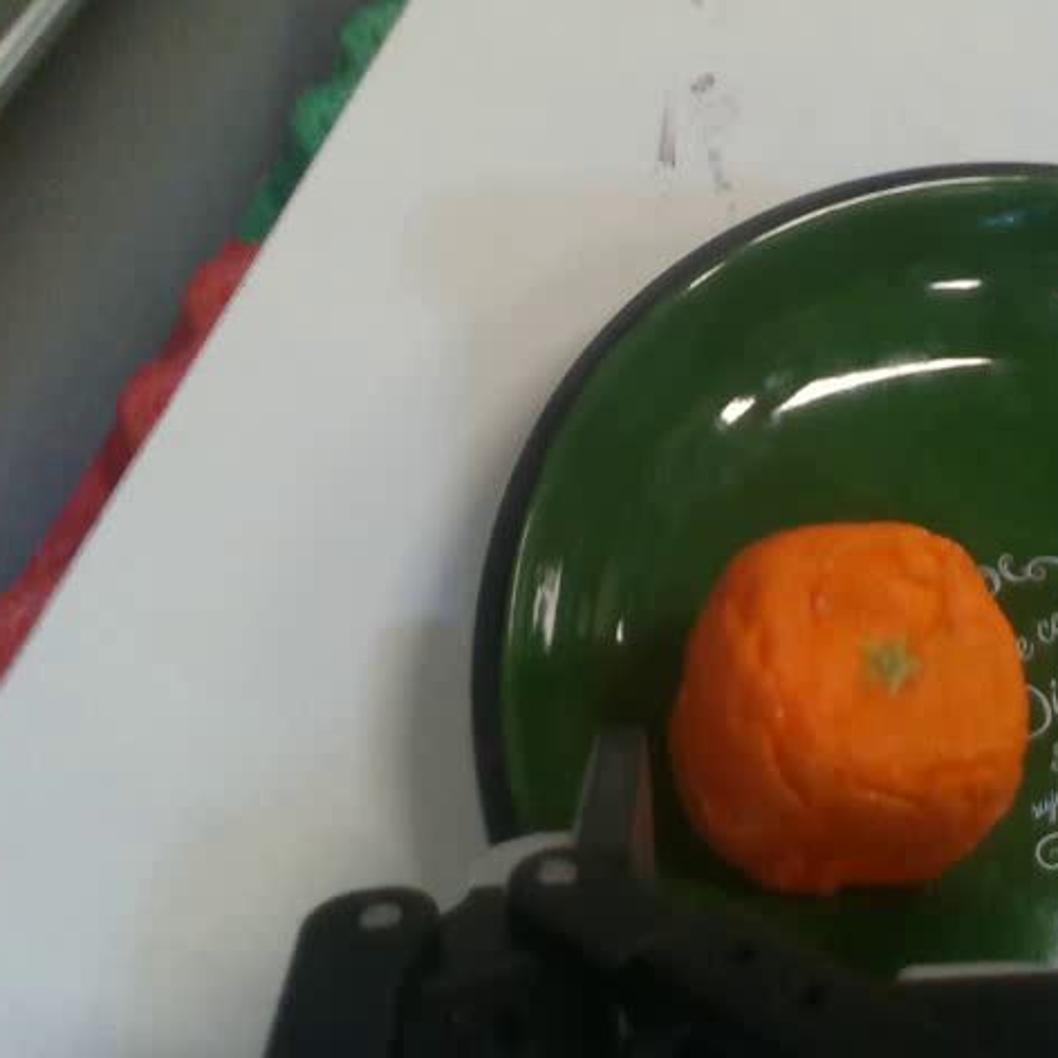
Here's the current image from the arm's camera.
If something struck the dark green plate at (915, 364) on its left as seen in the photo, would the dark green plate at (915, 364) move toward the edge or the middle of the frame? the edge
If you pull the orange tangerine at (852, 704) toward the centre of the photo, on which side of it are you, left or right? left
Splitting the image down the middle, would the right piece hold less or more of the orange tangerine at (852, 704) than the left piece? more
